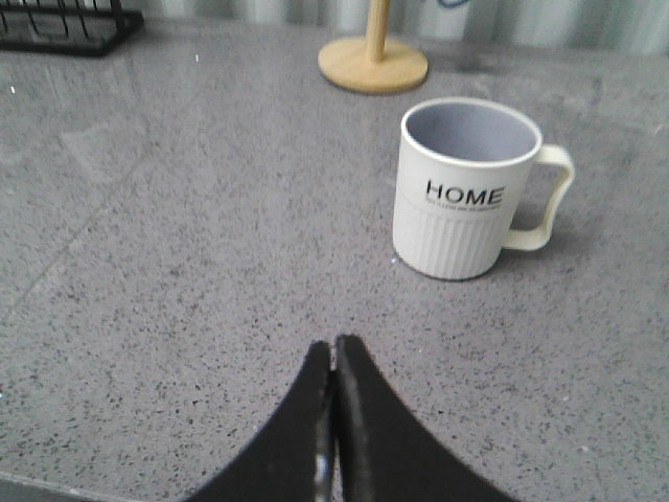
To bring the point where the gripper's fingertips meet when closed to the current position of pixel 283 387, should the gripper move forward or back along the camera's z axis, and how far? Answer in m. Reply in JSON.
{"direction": "forward", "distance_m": 0.165}

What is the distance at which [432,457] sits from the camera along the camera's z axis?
6.9 centimetres

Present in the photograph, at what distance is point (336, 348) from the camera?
0.112m

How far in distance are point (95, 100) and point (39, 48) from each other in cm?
15.4

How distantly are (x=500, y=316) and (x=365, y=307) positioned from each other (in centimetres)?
8.5

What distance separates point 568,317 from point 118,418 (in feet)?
0.878

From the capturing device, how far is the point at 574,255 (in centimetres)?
36.9

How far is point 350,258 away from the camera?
359mm

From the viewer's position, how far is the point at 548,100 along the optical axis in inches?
21.59

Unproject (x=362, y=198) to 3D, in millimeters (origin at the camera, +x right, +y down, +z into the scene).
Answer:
(25, -33, 412)

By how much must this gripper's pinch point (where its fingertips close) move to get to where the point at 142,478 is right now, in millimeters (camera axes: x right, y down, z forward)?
(-91, 80, 127)

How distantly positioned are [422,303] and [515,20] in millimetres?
510

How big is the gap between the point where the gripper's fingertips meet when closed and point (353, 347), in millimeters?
12

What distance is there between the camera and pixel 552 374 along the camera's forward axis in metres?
0.293

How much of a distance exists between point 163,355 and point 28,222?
16.8 centimetres

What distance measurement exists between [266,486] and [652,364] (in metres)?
0.309

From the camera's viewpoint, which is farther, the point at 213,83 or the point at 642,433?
the point at 213,83

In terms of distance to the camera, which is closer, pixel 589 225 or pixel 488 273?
pixel 488 273

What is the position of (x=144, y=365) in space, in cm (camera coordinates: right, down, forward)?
(-10.4, 7.1, 28.9)

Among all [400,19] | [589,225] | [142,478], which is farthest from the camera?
[400,19]

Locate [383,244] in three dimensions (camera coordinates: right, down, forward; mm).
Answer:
(38, 4, 372)

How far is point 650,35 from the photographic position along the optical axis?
2.146ft

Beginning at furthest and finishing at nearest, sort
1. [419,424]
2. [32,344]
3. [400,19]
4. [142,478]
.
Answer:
1. [400,19]
2. [32,344]
3. [142,478]
4. [419,424]

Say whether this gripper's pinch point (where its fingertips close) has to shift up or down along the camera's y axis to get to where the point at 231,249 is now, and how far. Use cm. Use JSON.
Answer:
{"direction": "up", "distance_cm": 2.5}

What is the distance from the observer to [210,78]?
0.564 m

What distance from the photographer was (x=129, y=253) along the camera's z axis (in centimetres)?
35.5

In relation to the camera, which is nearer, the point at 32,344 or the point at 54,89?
the point at 32,344
